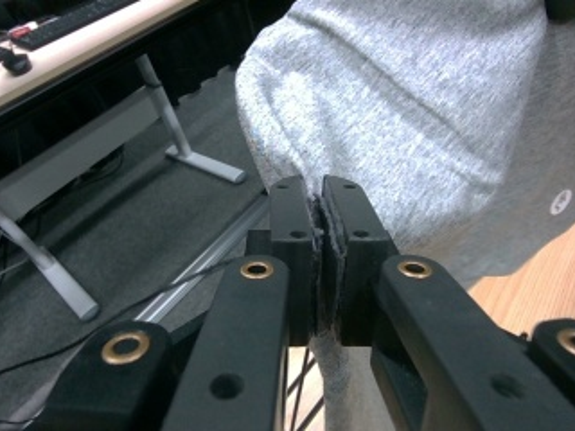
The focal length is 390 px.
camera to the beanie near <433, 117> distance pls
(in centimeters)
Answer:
16
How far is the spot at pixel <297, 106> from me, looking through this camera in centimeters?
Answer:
16
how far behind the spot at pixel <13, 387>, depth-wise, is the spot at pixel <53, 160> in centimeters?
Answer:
21
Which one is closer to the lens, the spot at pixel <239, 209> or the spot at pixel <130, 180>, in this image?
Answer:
spot at pixel <239, 209>
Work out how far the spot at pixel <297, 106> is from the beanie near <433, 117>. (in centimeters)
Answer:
6
